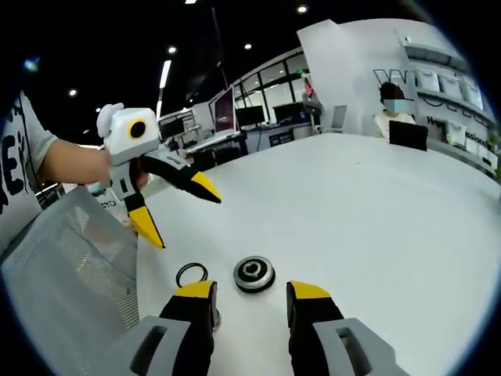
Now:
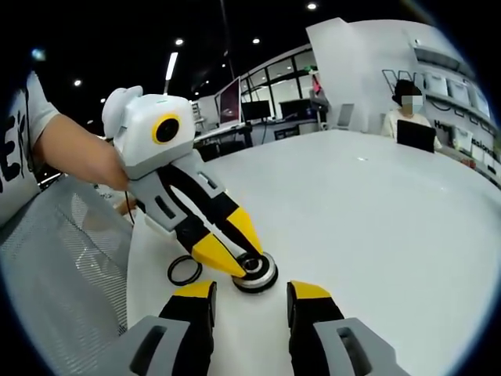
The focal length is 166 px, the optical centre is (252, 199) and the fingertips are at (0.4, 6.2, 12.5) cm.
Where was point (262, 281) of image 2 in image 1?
[262, 282]
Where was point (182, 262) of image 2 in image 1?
[189, 268]
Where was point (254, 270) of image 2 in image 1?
[253, 273]
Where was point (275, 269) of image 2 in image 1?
[273, 271]
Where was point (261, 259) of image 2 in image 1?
[259, 263]
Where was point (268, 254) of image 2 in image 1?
[266, 259]
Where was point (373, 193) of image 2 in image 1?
[365, 196]
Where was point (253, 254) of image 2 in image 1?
[252, 259]
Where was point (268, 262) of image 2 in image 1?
[265, 265]
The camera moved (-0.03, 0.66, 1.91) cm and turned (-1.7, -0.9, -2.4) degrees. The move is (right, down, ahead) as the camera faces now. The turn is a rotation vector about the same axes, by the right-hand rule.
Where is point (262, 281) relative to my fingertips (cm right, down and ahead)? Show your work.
In image 1: (262, 282)
Lens distortion: small
Without the rotation = (262, 282) rotated by (1.7, 0.9, 2.4) degrees = (261, 276)
Shift in y = 276 - 281 = -5 px, too small to triangulate
Estimated depth ≈ 12.6 cm
Right of the camera ≈ 0.9 cm
Down from the camera ≈ 6.8 cm
From the fingertips = (right, down, depth) - fingertips = (0.9, 6.8, 12.6) - (0.4, 6.2, 12.5) = (0.5, 0.6, 0.1) cm
Would the fingertips close on that exact spot? yes
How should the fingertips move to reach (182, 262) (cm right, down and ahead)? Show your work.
In image 1: (189, 268)
Lens distortion: too large to triangulate
Estimated depth ≈ 18.3 cm
Right of the camera ≈ -8.7 cm
Down from the camera ≈ 7.8 cm
From the fingertips = (right, down, depth) - fingertips = (-8.7, 7.8, 18.3) - (0.4, 6.2, 12.5) = (-9.1, 1.6, 5.8) cm
Would the fingertips close on that exact spot? no
